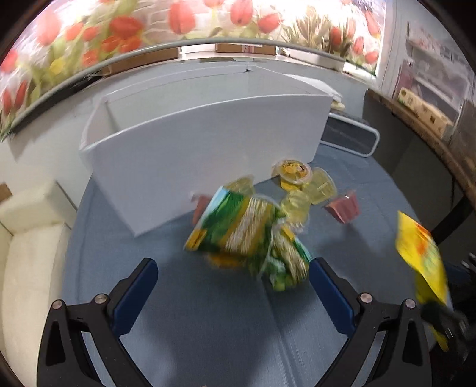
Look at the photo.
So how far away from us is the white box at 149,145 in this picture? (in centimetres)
12.4 centimeters
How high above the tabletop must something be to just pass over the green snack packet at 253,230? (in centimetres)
5.8 centimeters
